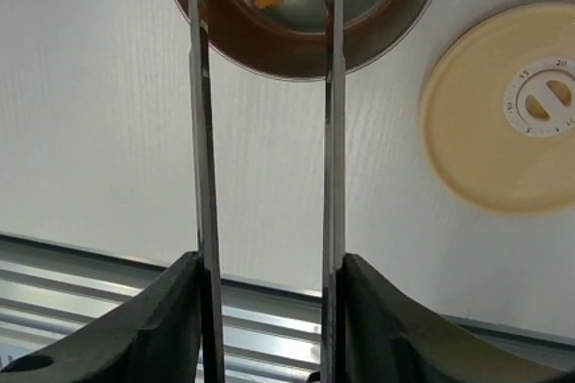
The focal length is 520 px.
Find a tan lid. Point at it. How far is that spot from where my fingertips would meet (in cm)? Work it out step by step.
Where the fingertips would meet: pixel (271, 263), depth ≈ 14.9 cm
Tan lid: pixel (540, 103), depth ≈ 26.6 cm
Forward = object depth - fingertip depth = 26.6 - 14.9 = 11.7 cm
Right of the fingertips ≈ 13.7 cm
Down from the fingertips ≈ -6.6 cm
Total distance = sqrt(forward^2 + right^2 + down^2) = sqrt(11.7^2 + 13.7^2 + (-6.6)^2) = 19.2 cm
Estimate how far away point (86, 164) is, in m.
0.339
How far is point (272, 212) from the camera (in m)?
0.334
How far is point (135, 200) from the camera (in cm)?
34.6
